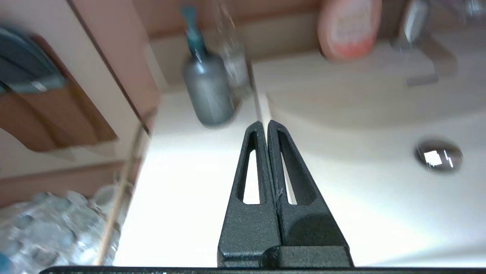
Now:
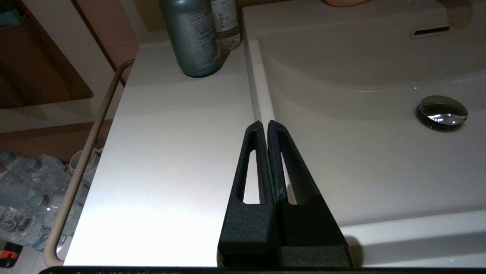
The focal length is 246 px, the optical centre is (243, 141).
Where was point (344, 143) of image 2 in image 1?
[348, 185]
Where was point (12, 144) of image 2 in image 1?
[43, 182]
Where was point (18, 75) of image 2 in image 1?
[55, 125]
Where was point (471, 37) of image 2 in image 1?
[459, 84]
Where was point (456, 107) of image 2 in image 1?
[452, 148]
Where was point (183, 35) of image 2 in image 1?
[202, 95]
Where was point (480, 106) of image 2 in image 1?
[475, 148]
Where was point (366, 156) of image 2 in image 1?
[370, 199]
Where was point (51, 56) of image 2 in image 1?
[84, 109]
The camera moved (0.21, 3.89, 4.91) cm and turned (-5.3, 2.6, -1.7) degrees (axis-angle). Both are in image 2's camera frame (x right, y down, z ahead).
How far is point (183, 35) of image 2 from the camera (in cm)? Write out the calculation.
In image 1: (202, 95)
Lens distortion: small
Corrected for the turn = (202, 95) rotated by (5.3, -2.6, 1.7) degrees = (191, 69)
Disparity in y = 69 - 35 = 34 px
Pixels from centre = 69 - 141 = -72 px
Depth = (focal length * move down - pixels from centre * move ahead) / disparity = (246 * 3.89 - (-72) * 4.91) / 34 = (956.94 - (-353.52)) / 34 = 1310.46 / 34 = 38.5 cm
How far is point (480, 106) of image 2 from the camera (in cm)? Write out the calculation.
In image 1: (475, 148)
Lens distortion: too large to triangulate
Depth by eye ≈ 38.9 cm
